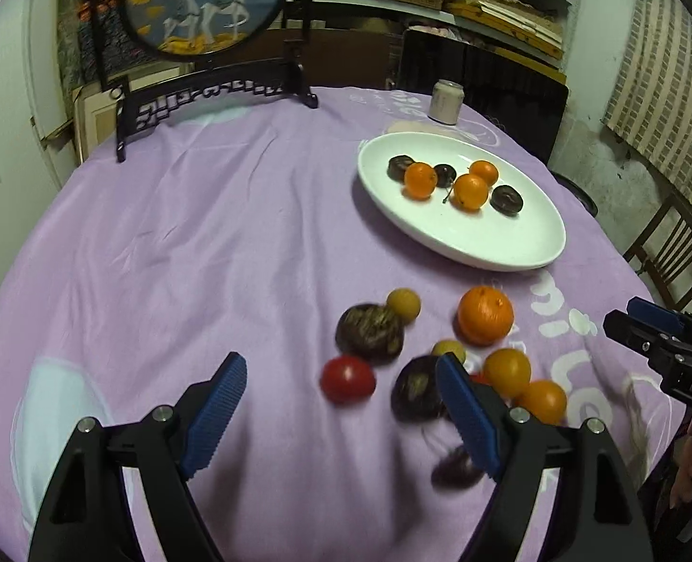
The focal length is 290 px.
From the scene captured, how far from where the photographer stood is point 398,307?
0.658 feet

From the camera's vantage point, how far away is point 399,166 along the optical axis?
0.31 meters

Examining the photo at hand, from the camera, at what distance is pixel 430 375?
156 millimetres

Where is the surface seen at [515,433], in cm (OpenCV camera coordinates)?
(4.7, 4.3, 6.3)

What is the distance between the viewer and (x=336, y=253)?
245 mm

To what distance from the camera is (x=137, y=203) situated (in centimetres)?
26.5

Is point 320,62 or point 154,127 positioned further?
point 320,62

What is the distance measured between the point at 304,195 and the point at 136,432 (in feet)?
0.88

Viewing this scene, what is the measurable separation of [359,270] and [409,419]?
0.12 metres

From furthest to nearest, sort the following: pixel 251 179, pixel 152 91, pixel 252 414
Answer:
pixel 152 91 > pixel 251 179 > pixel 252 414

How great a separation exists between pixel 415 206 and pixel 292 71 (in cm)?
42.9

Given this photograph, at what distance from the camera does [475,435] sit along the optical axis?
0.239 ft

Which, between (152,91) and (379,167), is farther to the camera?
(152,91)

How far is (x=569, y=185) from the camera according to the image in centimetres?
115.8

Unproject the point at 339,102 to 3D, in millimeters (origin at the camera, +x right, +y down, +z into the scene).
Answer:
(-11, -369, 524)

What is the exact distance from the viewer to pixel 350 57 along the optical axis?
3.098ft

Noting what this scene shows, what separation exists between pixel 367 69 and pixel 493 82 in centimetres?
58.6

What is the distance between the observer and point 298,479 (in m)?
0.13

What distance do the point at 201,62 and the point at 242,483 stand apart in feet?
1.92

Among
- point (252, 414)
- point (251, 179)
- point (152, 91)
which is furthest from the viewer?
point (152, 91)

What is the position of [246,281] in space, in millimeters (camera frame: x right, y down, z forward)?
(-76, 1, 214)

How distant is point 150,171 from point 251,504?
1.300 ft

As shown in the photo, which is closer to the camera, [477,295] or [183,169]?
[477,295]
